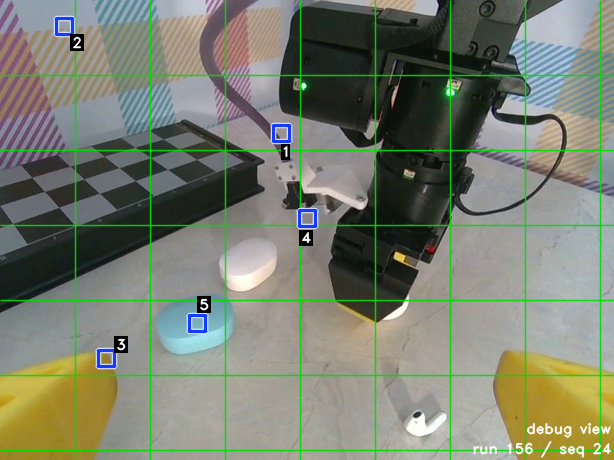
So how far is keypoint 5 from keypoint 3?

Around 201 mm, point to point.

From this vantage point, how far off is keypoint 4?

Roughly 445 mm.

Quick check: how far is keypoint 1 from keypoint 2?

Just about 327 mm.

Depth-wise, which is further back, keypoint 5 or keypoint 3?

It's keypoint 5.

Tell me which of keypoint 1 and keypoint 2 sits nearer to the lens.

Keypoint 2 is closer to the camera.

